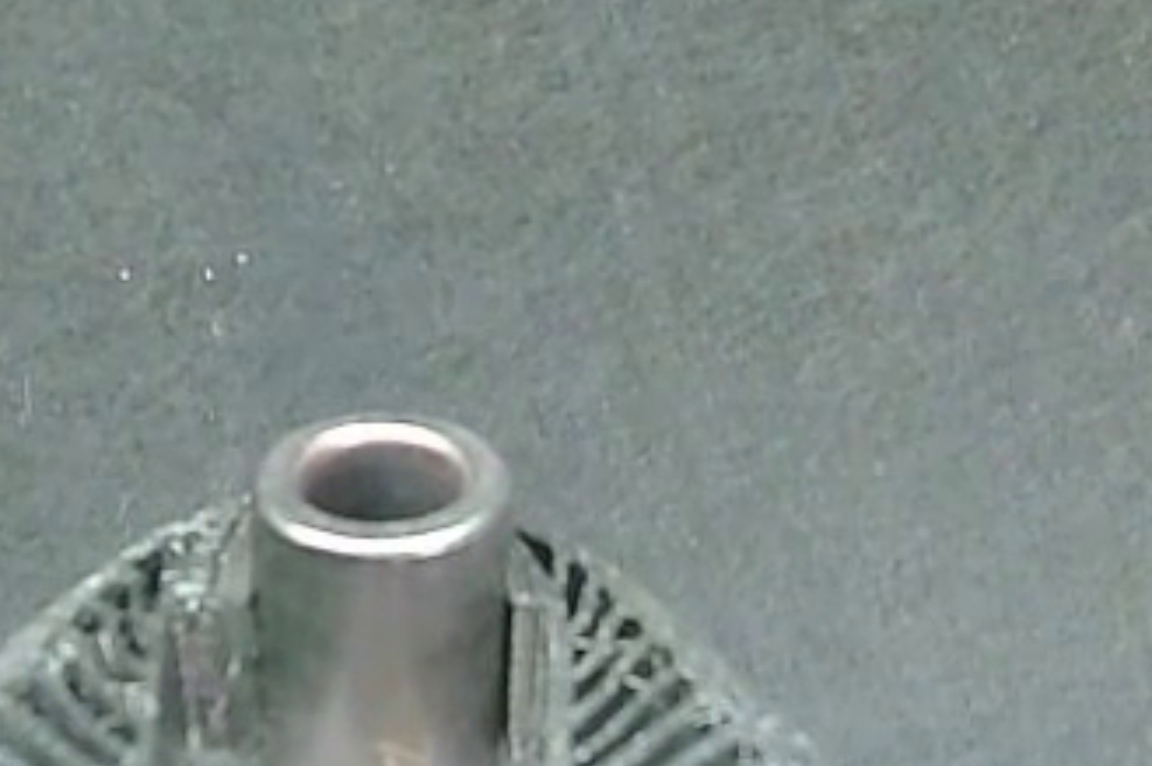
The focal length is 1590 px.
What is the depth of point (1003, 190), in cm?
26.8
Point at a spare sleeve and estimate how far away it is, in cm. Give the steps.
Pixel: (383, 722)
Opposite edges: (250, 674), (506, 683)
Size in pixels = √((506 − 250)² + (683 − 674)²) = 256 px
Actual size ≈ 2.0 cm
Depth = focal length × actual size / size in pixels = 1590 × 2.0 / 256 = 12.4 cm
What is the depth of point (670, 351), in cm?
25.8
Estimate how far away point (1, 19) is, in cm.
23.5
